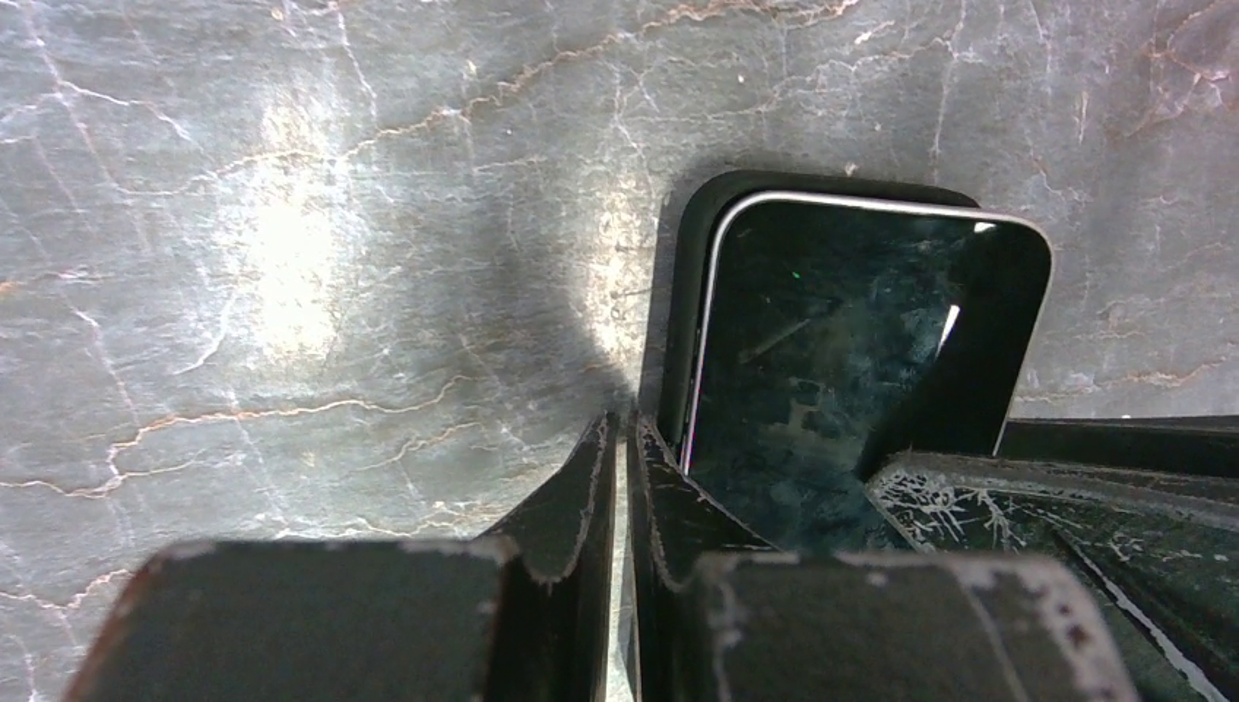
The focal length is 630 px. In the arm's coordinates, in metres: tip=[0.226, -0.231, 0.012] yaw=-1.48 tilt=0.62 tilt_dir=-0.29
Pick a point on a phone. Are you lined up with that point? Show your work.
Phone: pixel (871, 291)
Spot straight below the gripper: (618, 425)
Error right in the image ≈ 0.051 m
Error up in the image ≈ 0.034 m
Image right, in the arm's axes = (cos(yaw), sin(yaw)) = (cos(-1.48), sin(-1.48)) = (0.091, -0.996)
Image up, in the arm's axes = (-sin(yaw), cos(yaw)) = (0.996, 0.091)
Move = error right · image right + error up · image up = 0.051 · (0.091, -0.996) + 0.034 · (0.996, 0.091) = (0.039, -0.048) m
Target = tip + move = (0.226, -0.231) + (0.039, -0.048) = (0.265, -0.279) m
Length of the move = √(0.039² + (-0.048)²) = 0.062 m
Lined up (within 0.02 m)? 0.062 ≥ 0.02, so no
